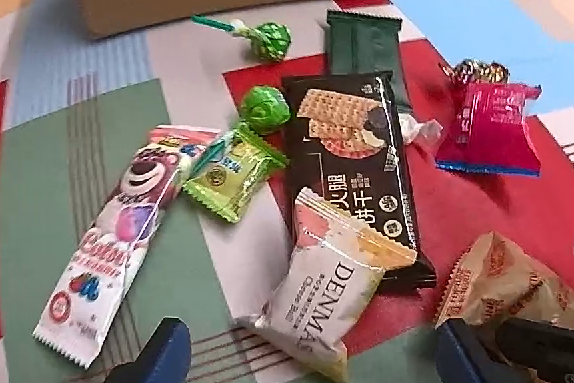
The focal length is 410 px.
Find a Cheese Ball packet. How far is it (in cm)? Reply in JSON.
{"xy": [338, 265], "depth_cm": 14.2}
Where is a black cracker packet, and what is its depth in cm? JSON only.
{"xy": [342, 132], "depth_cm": 19.3}
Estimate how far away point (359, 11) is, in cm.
28.3
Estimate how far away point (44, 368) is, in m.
0.141
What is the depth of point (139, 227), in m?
0.162
